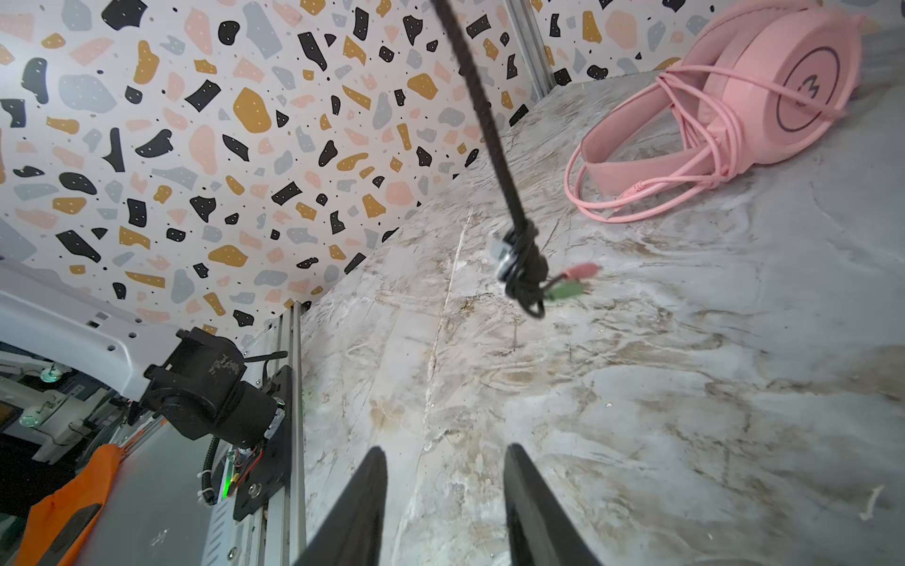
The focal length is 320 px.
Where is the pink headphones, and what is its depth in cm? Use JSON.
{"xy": [768, 67], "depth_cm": 22.8}
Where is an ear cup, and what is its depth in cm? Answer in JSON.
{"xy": [802, 54], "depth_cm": 22.4}
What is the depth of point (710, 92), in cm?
25.9
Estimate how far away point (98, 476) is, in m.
0.60
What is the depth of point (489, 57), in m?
0.68
